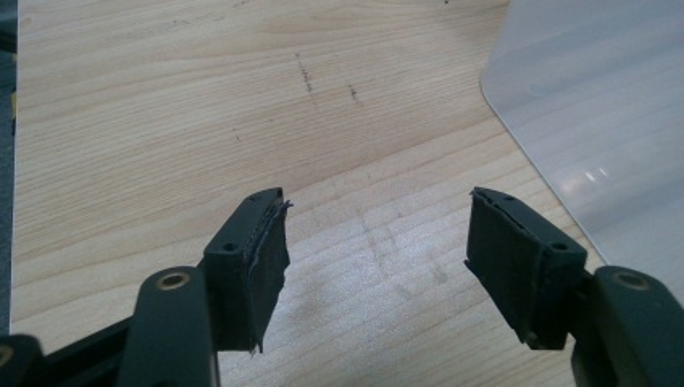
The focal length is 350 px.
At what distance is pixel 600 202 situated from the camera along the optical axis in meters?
0.155

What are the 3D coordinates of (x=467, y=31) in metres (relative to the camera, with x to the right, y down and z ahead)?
(0.072, -0.094, 0.203)

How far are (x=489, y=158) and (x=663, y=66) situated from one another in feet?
0.381

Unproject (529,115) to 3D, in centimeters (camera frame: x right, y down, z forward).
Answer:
(9.5, -3.9, 17.6)

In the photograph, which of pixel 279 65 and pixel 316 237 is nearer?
pixel 316 237

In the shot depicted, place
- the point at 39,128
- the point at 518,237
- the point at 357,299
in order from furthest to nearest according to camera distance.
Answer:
the point at 39,128 → the point at 357,299 → the point at 518,237

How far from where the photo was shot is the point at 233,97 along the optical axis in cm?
18.6

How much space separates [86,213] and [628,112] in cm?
26.6

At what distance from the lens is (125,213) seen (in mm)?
158

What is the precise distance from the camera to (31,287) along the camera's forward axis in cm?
14.4

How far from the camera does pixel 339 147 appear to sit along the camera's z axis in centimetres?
17.1

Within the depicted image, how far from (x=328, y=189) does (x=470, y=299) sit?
0.248 ft

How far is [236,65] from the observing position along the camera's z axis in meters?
0.195

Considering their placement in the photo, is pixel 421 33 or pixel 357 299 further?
pixel 421 33

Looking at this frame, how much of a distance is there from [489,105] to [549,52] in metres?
0.054

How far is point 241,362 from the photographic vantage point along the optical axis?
131 millimetres

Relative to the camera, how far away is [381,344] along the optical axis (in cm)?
13.2
